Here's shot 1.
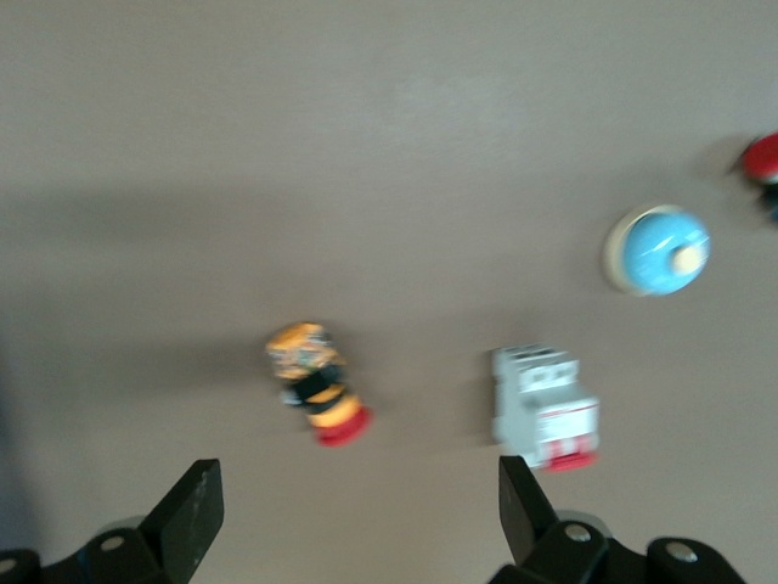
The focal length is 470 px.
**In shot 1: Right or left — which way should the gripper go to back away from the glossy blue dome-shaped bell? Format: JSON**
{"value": "left"}

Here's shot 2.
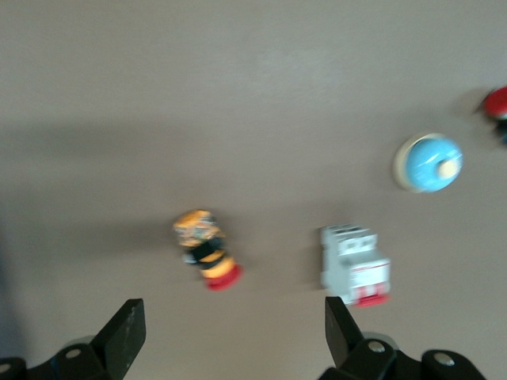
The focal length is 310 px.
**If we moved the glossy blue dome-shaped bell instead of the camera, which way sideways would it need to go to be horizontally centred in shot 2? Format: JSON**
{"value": "left"}

